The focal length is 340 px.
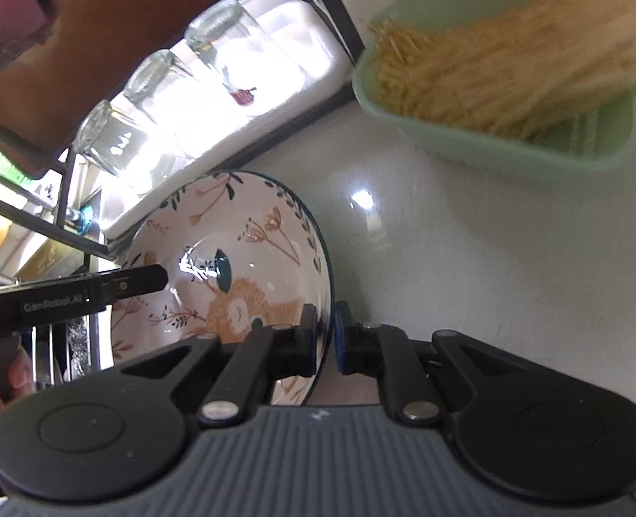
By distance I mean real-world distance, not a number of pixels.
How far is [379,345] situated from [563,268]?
12.3 cm

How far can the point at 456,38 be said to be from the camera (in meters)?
0.133

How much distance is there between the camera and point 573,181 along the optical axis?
149mm

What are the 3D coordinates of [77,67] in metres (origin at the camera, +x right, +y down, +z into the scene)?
(-0.207, -0.156, 0.201)

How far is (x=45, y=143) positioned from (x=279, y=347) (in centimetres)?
33.1

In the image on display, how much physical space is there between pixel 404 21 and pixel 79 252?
1.391 feet

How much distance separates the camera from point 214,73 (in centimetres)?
22.8

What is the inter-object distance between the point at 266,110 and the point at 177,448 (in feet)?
0.765

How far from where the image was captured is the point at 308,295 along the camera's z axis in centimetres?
17.5

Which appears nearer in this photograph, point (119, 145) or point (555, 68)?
point (555, 68)

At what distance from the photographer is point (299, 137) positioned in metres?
0.241

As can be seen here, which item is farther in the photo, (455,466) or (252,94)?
(252,94)

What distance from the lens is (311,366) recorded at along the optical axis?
0.325 feet

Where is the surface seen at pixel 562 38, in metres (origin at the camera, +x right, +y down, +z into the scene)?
(0.108, -0.093, 0.096)

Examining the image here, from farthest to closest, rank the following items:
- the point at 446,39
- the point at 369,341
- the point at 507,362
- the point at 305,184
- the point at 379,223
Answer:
the point at 305,184 > the point at 379,223 > the point at 446,39 > the point at 369,341 > the point at 507,362

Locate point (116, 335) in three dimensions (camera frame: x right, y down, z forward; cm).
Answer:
(-14.0, 5.7, 20.4)

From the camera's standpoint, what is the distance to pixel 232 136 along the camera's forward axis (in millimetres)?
241

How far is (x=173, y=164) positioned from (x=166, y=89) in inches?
3.14

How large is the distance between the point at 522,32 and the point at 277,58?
188mm

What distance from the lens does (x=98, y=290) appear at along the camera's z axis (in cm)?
16.9

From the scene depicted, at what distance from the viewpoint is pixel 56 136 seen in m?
0.246

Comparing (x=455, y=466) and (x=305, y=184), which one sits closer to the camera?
(x=455, y=466)

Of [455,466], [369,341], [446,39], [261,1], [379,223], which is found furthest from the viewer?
[261,1]
